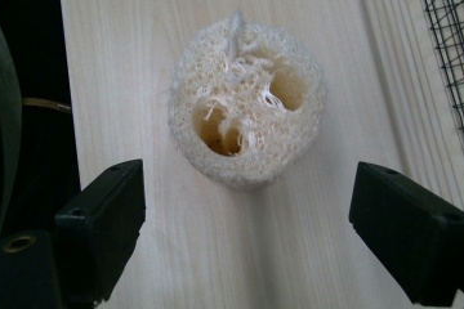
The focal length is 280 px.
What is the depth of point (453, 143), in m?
0.170
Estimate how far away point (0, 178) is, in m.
0.272
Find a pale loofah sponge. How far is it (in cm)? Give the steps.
Pixel: (245, 103)
Edge pixels: (216, 179), (275, 29)
Span in the image = √((275 - 216)² + (179 - 29)²) = 161 px
Real span ≈ 5.8 cm
Depth = focal length × real span / span in the image = 280 × 5.8 / 161 = 10.1 cm
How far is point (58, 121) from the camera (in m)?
0.317
